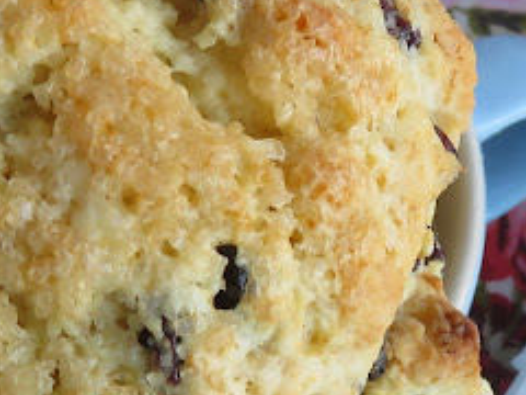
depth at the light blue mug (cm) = 24.7
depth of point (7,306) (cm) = 19.7
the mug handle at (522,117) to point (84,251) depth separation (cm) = 6.6
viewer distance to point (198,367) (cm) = 19.5
